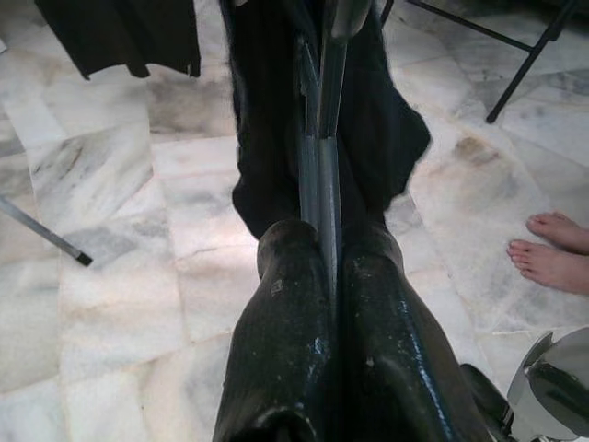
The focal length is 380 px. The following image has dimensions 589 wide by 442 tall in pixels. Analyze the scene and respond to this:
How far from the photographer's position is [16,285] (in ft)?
2.881

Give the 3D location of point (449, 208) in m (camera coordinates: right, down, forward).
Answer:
(0.381, -0.032, 0.940)

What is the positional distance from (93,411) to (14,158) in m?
0.741

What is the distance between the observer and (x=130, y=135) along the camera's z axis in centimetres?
107.1

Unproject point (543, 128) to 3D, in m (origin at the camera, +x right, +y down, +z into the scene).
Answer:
(0.685, -0.259, 1.038)

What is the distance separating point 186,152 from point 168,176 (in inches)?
3.39

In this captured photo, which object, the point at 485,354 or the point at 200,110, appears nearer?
the point at 485,354

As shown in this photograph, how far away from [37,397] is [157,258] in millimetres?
364

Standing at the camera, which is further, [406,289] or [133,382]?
[133,382]

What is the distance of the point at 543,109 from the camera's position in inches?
42.11

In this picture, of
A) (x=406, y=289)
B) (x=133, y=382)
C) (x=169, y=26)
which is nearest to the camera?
(x=406, y=289)

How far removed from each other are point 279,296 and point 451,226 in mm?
934

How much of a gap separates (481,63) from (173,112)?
0.957 metres

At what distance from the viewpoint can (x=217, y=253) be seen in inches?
35.38

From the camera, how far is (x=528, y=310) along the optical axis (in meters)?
0.827

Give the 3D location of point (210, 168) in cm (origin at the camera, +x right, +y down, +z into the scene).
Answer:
(-23.6, -14.3, 100.9)

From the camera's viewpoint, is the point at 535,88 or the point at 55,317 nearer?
the point at 55,317

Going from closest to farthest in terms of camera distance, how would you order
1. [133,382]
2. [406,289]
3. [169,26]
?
[406,289], [133,382], [169,26]

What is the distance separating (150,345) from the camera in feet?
2.655

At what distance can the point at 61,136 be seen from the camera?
107.8 cm

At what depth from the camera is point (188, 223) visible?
0.937 meters

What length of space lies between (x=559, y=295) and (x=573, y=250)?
0.373ft

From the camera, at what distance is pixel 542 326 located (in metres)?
0.811
